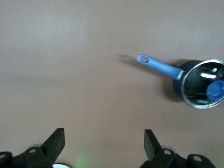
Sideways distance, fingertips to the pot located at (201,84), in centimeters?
30.1 cm to the right
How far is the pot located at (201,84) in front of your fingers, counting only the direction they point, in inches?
11.3 in
